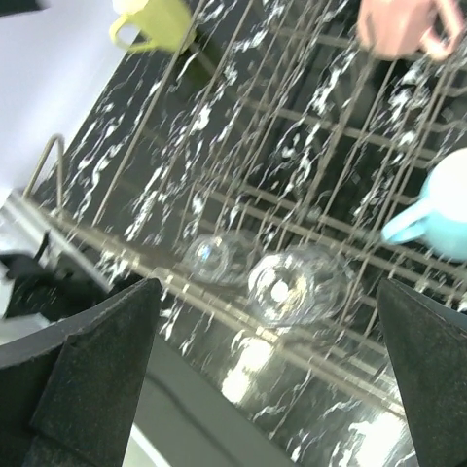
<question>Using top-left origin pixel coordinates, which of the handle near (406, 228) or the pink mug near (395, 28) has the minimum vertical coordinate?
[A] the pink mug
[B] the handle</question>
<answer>A</answer>
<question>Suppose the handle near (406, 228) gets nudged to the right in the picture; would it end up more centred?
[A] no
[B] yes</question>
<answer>A</answer>
